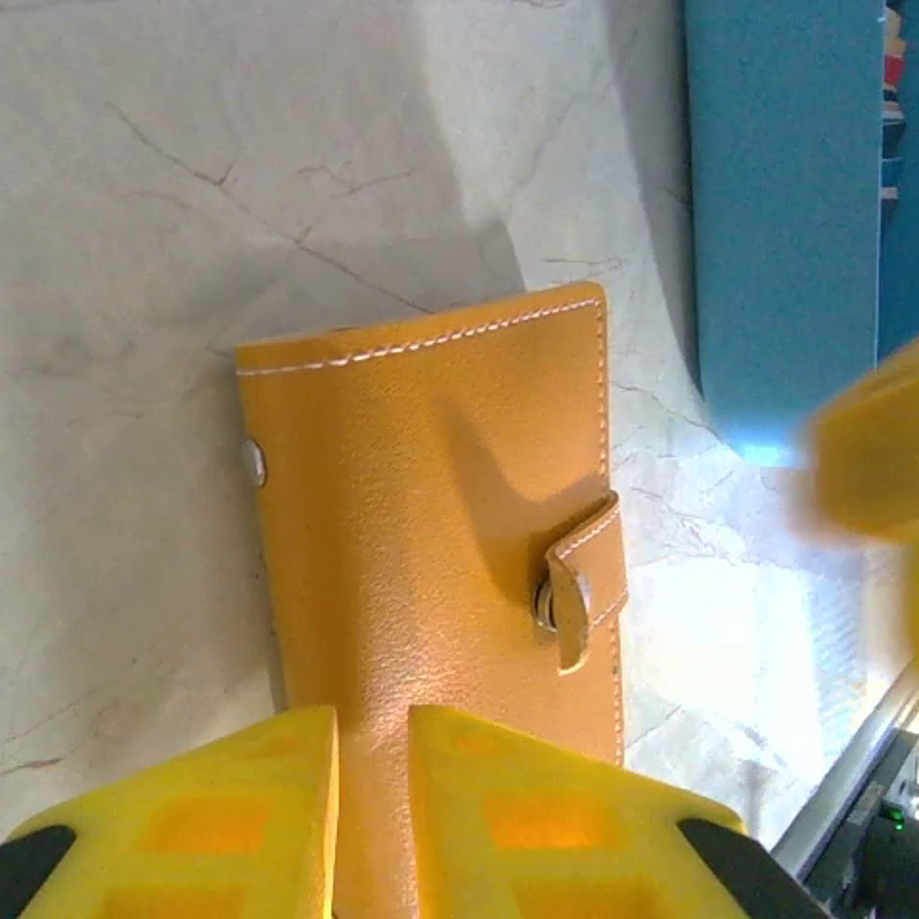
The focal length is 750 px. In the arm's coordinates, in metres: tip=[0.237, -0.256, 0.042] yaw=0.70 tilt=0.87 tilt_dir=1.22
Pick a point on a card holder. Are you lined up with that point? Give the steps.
Card holder: pixel (425, 558)
Spot straight below the gripper: (250, 695)
Offset right in the image ≈ 0.017 m
Offset up in the image ≈ 0.021 m
Image right, in the arm's axes = (cos(yaw), sin(yaw)) = (cos(0.70), sin(0.70)) = (0.765, 0.644)
Image up, in the arm's axes = (-sin(yaw), cos(yaw)) = (-0.644, 0.765)
Move = offset right * image right + offset up * image up = 0.017 * (0.765, 0.644) + 0.021 * (-0.644, 0.765) = (-0.001, 0.027) m
Goal = tip + move = (0.237, -0.256) + (-0.001, 0.027) = (0.236, -0.229) m
Distance to move = sqrt((-0.001)^2 + 0.027^2) = 0.027 m
Lined up (within 0.02 m)? 0.027 >= 0.02, so no
